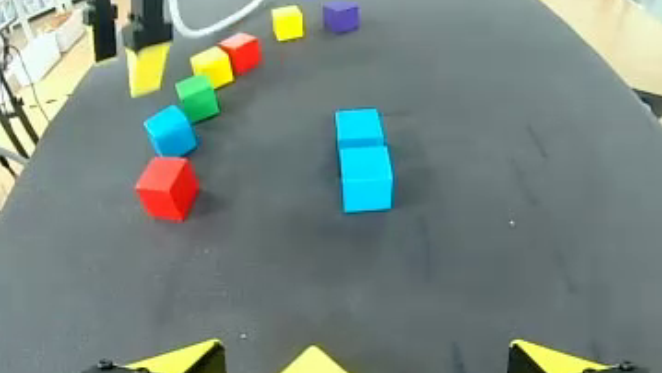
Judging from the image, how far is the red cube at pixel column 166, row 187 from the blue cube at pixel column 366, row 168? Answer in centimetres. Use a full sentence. The estimated distance from the blue cube at pixel column 366, row 168 to the red cube at pixel column 166, row 187 is 12.7 cm.
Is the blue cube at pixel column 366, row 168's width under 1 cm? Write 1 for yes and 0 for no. 0
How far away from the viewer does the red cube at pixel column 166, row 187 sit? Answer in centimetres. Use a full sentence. In this image, the depth of the red cube at pixel column 166, row 187 is roughly 22.0 cm.
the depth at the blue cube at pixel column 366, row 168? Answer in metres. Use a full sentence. The blue cube at pixel column 366, row 168 lies at roughly 0.235 m from the camera.
